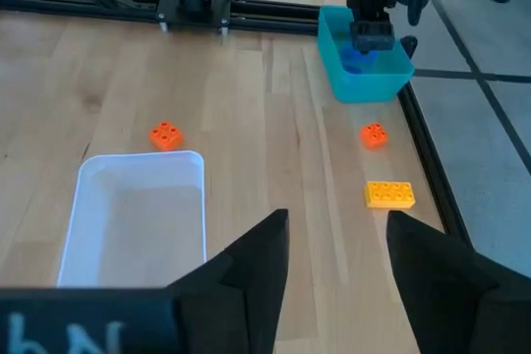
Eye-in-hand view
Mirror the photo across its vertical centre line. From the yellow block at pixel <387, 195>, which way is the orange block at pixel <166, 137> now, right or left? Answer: right
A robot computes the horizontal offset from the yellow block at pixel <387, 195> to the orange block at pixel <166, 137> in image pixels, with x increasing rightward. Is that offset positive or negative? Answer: negative
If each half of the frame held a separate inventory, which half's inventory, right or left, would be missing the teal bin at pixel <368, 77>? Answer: left
